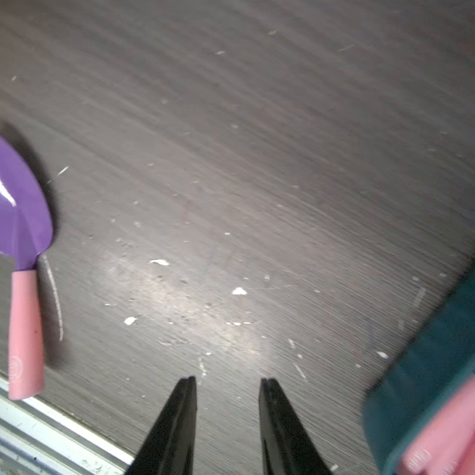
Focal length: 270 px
> Left or right: which way must the jaws travel to line up with the purple-bladed small shovel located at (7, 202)? Return JSON.
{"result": "left"}
> The purple-bladed small shovel — how far ahead of the fingertips along the approach axis? Use millimeters. Return JSON.
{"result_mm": 153}
> Figure out if the end effector must move up or down in its own image frame to point at the purple-bladed small shovel. Return JSON.
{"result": "up"}
